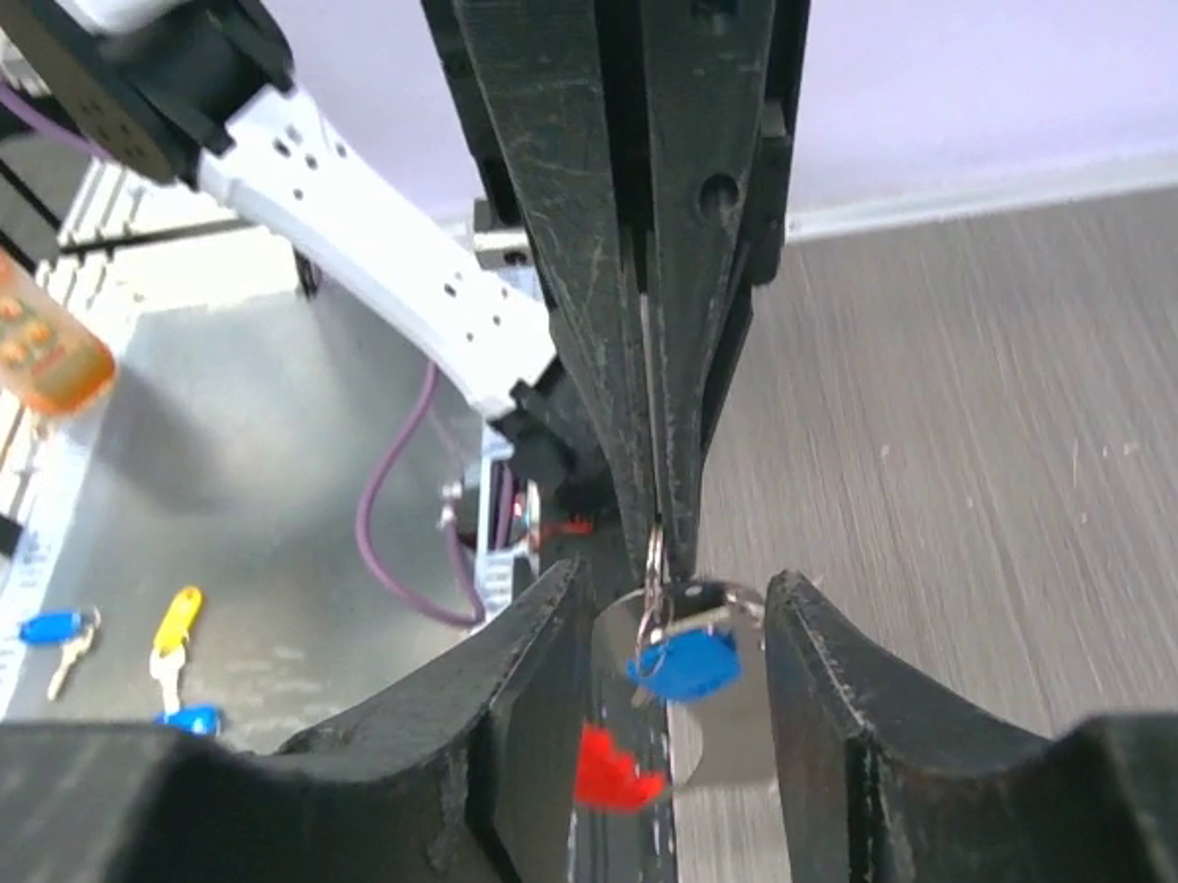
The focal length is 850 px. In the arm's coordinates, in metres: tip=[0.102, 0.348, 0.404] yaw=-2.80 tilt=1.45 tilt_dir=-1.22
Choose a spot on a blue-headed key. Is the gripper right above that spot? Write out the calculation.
Blue-headed key: at (685, 665)
Going straight down, the gripper lands at: (701, 684)
Error right in the image ≈ -0.003 m
Error up in the image ≈ 0.003 m
Image right, in the arm's axes = (cos(yaw), sin(yaw)) = (cos(-2.80), sin(-2.80)) = (-0.942, -0.335)
Image up, in the arm's axes = (-sin(yaw), cos(yaw)) = (0.335, -0.942)
Move = error right · image right + error up · image up = -0.003 · (-0.942, -0.335) + 0.003 · (0.335, -0.942) = (0.004, -0.002) m
Goal = tip + move = (0.102, 0.348) + (0.004, -0.002) = (0.106, 0.346) m
Length of the move = √(0.004² + (-0.002)²) = 0.004 m
Lined up (within 0.02 m)? 0.004 < 0.02, so yes
